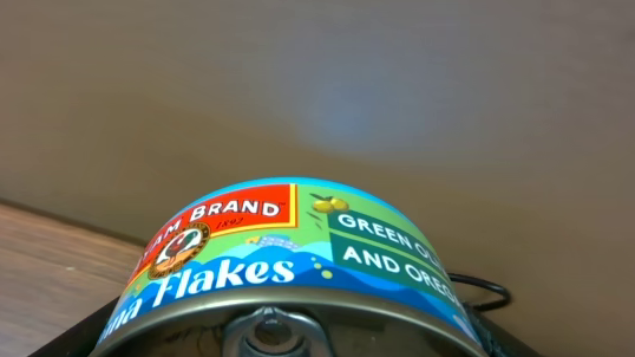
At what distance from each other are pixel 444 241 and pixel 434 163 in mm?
61

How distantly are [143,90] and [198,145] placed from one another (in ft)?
0.147

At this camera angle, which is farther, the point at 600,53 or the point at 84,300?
the point at 84,300

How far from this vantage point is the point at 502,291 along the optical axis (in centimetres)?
25.6

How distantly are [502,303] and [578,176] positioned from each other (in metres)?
0.109

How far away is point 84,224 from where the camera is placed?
29.9 cm

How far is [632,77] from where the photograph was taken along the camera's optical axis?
0.528 ft

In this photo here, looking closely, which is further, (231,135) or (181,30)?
(231,135)

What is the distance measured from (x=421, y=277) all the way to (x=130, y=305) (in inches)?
2.04

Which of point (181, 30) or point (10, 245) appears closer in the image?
point (181, 30)

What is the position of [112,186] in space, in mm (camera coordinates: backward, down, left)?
(-270, 6, 150)

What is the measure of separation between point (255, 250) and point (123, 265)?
10.00 inches

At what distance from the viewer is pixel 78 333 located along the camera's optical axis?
7.0 cm

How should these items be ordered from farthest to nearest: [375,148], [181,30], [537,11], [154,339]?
[375,148], [181,30], [537,11], [154,339]

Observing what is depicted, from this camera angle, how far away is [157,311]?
0.189 feet

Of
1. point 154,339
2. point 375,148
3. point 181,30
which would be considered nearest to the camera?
point 154,339

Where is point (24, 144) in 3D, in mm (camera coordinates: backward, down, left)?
(-259, -24, 211)

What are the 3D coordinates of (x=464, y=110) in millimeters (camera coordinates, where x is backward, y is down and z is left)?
(-184, -32, -69)

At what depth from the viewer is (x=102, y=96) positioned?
0.221 meters

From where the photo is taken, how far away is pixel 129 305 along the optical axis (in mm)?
65

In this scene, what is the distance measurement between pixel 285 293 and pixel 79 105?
233 millimetres

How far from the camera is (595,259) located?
225 millimetres

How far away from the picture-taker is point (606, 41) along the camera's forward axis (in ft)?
0.507
